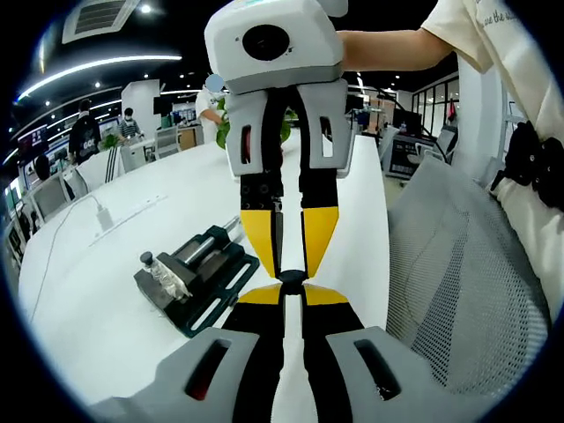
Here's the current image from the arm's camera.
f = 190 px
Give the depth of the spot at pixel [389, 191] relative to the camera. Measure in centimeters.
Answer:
209.8 cm
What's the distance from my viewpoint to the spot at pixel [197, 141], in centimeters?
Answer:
415.1 cm
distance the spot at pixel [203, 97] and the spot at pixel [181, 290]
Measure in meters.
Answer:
1.667 m
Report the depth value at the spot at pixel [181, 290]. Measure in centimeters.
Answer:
16.6 cm
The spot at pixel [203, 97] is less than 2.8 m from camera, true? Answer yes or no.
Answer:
Yes
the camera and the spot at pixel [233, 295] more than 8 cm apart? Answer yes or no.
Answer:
Yes
